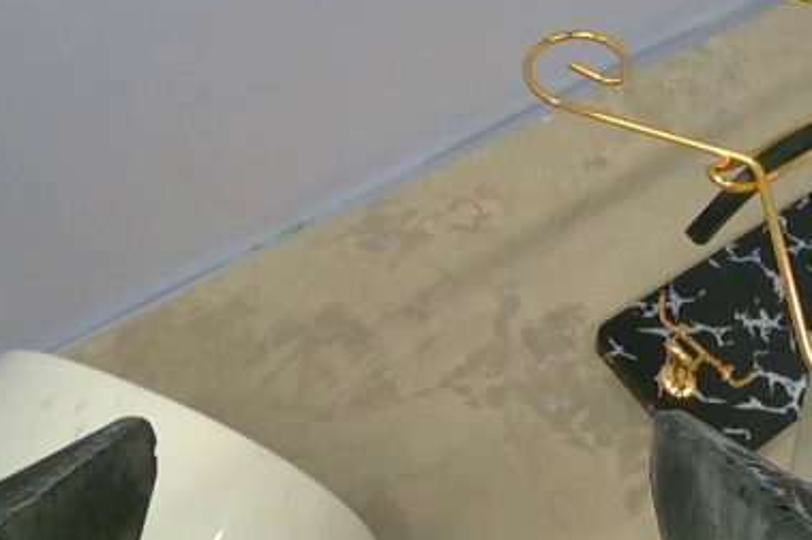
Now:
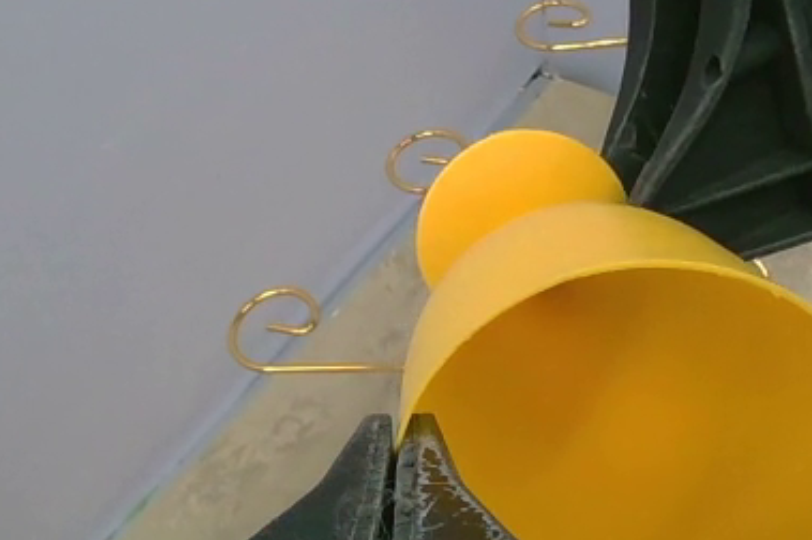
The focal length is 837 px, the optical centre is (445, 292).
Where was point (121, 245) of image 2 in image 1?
out of view
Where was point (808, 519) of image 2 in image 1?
out of view
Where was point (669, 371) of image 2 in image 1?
out of view
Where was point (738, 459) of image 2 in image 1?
out of view
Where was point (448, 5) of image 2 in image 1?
out of view
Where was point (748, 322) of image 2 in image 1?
out of view
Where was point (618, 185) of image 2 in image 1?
out of view
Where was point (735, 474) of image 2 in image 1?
out of view
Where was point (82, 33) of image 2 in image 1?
out of view
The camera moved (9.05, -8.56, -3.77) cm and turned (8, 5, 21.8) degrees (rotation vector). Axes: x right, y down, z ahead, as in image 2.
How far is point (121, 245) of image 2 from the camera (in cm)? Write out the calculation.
Match in image 1: out of view, so can't triangulate
Depth ≈ 63.3 cm
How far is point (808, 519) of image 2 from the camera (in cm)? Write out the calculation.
Match in image 1: out of view, so can't triangulate
Depth ≈ 15.6 cm
